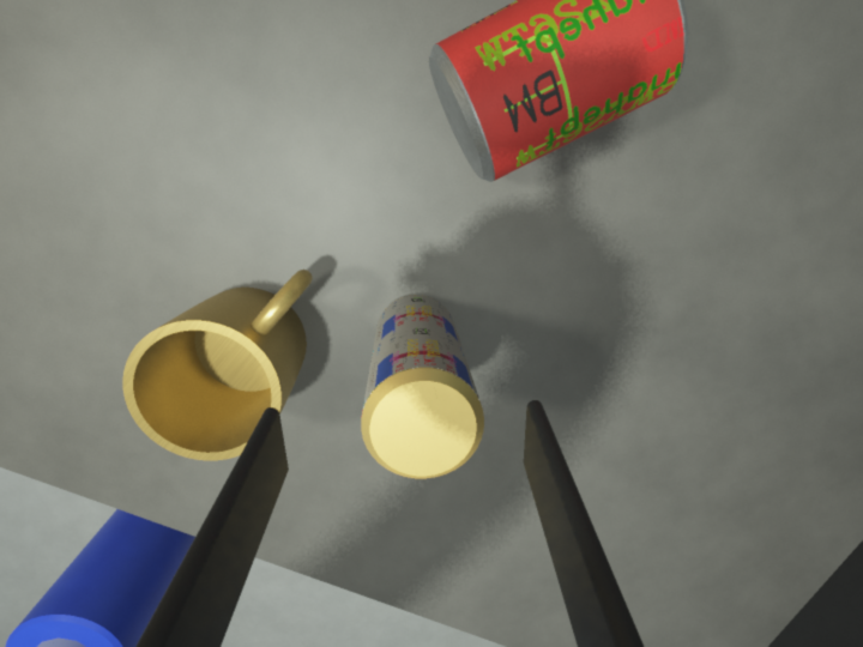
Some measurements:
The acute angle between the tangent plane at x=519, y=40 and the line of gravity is 63 degrees.
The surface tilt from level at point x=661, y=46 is 22 degrees.
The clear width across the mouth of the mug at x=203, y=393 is 6.9 cm.
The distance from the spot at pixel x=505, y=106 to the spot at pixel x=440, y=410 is 14.2 cm.
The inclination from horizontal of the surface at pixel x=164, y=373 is 89 degrees.
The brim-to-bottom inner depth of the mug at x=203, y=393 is 7.3 cm.
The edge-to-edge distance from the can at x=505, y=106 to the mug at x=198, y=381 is 10.9 cm.
